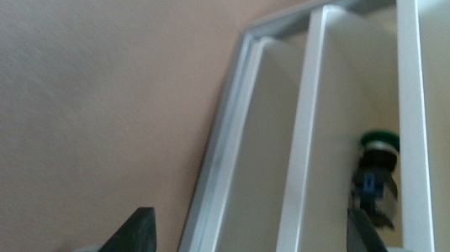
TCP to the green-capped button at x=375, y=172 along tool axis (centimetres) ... 10.5
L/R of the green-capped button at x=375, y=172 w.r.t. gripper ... right
